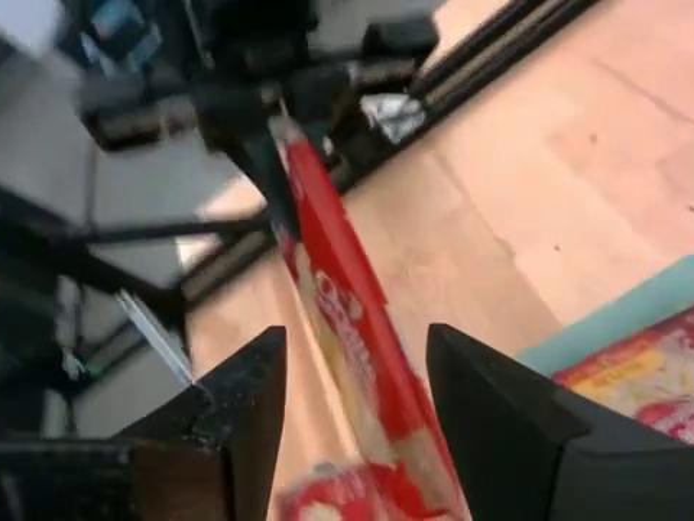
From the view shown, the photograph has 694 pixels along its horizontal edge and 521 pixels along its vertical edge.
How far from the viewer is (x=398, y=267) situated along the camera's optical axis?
522 mm

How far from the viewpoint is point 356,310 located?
0.623ft

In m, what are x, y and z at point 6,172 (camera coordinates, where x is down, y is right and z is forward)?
(-0.834, -3.237, 4.178)

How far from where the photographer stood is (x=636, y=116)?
45.3cm

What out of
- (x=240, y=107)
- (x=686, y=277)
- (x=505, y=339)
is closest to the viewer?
(x=240, y=107)

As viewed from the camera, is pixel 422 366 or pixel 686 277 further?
pixel 422 366

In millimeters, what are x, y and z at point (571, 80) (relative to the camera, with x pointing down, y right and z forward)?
(-188, 234, 507)

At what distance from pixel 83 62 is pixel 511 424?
2.633 meters

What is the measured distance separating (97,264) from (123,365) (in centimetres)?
24.6

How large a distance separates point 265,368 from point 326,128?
17.7cm

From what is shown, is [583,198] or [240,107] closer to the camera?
[240,107]

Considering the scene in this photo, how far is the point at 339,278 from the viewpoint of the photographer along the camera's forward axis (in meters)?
0.196

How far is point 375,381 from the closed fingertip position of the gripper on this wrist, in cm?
8.1

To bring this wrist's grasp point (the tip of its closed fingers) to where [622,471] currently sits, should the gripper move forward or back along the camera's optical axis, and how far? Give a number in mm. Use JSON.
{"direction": "back", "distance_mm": 59}

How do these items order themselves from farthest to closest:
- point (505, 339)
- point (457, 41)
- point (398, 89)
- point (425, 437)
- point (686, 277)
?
point (457, 41)
point (505, 339)
point (686, 277)
point (398, 89)
point (425, 437)

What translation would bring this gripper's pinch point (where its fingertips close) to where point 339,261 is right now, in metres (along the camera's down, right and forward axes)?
(-0.019, -0.005, 0.084)

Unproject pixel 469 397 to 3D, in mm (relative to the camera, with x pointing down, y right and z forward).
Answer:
(24, 22, 85)

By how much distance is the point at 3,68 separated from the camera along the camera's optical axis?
462.8 cm

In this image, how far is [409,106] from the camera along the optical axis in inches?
23.09

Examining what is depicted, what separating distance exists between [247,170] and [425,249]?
0.299 meters

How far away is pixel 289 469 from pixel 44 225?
1.266 ft

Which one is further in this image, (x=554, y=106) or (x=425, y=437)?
(x=554, y=106)

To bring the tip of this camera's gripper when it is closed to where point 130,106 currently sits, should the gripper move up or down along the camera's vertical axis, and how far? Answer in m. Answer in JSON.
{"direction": "up", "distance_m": 0.090}

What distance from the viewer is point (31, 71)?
484.8 centimetres

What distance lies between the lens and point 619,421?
6.5 centimetres

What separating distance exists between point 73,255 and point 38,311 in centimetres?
250.1

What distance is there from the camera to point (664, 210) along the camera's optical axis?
15.97 inches
